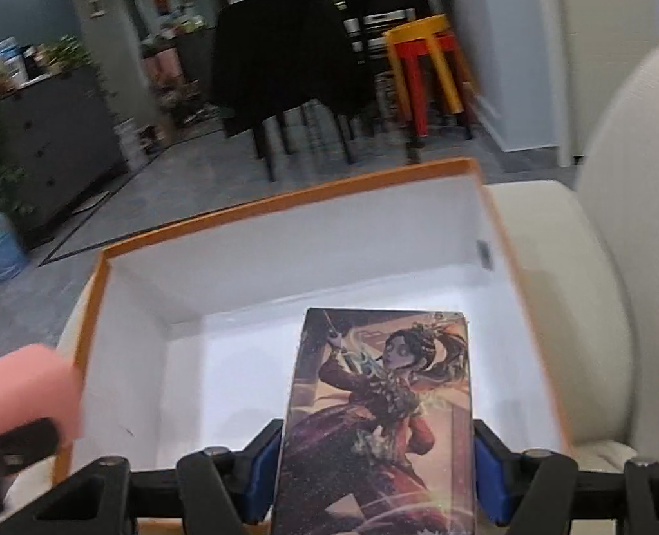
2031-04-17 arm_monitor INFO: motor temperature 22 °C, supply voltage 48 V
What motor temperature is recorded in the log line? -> The recorded motor temperature is 22 °C.
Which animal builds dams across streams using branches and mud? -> The beaver builds dams across streams using branches and mud.
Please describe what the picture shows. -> A gripper holds a box illustrated with a costumed figure in front of an open white box with orange-brown edges, with a dark-covered table and stools in the background.
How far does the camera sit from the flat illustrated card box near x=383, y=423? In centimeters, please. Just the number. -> 11
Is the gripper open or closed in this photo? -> Closed around an object
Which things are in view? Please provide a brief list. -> Illustrated box, white open box, stools, covered table, plants
